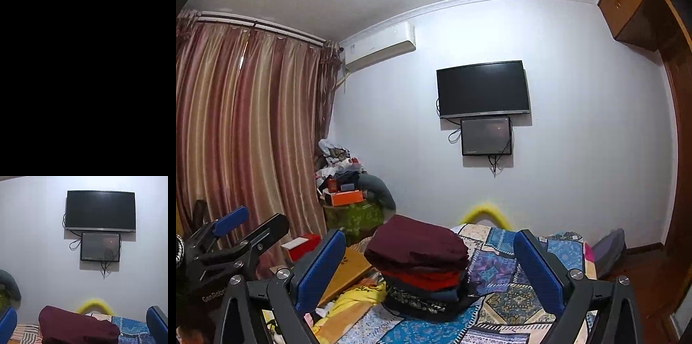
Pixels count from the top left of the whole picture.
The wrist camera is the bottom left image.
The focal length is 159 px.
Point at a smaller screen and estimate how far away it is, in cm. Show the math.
Pixel: (100, 247)
Endpoints: (80, 247), (120, 249)
Span in pixels = √((120 - 80)² + (249 - 247)²) = 40 px
Real span ≈ 39.4 cm
Depth = focal length × real span / span in pixels = 159 × 39.4 / 40 = 156.6 cm
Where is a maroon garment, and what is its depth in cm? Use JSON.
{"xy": [78, 330], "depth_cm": 47.0}
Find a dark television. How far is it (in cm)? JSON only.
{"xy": [100, 210], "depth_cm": 152.4}
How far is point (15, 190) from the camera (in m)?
1.666
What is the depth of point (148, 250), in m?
1.562
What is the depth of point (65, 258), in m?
1.648
